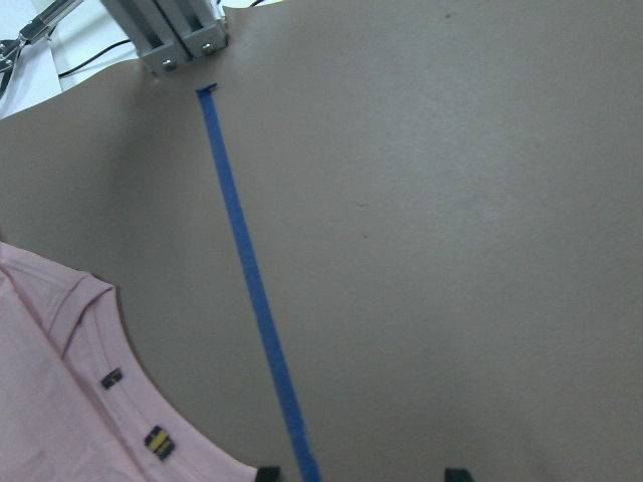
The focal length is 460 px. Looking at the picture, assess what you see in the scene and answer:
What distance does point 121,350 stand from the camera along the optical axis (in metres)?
0.273

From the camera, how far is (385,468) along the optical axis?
0.723 feet

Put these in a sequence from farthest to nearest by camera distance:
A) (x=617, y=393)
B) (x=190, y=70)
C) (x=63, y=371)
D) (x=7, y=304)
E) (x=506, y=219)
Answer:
(x=190, y=70) > (x=7, y=304) > (x=63, y=371) > (x=506, y=219) > (x=617, y=393)

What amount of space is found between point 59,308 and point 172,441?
117mm

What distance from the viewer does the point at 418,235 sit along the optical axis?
0.861ft

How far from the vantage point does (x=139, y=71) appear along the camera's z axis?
0.360 metres

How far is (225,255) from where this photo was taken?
0.930 ft

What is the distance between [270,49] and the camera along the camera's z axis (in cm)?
34.0

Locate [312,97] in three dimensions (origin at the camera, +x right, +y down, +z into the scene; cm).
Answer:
(-0.7, -9.6, 31.5)

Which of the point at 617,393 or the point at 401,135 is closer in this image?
the point at 617,393

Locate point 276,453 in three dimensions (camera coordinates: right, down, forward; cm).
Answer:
(-2.3, 10.8, 23.3)

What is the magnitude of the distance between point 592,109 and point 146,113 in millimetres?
296

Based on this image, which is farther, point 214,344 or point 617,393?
point 214,344

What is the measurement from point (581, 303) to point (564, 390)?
44mm

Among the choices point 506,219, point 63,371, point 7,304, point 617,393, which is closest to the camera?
point 617,393

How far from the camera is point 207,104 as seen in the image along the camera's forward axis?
1.089ft

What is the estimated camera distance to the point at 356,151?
0.958ft

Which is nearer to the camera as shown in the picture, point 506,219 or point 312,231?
point 506,219

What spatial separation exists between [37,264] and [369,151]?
23.2 centimetres

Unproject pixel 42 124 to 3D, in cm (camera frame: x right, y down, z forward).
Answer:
(-21.9, -9.0, 36.2)

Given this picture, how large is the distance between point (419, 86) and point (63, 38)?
462 millimetres

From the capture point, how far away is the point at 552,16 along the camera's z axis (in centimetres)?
30.0

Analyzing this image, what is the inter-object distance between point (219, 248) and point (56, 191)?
0.461 feet
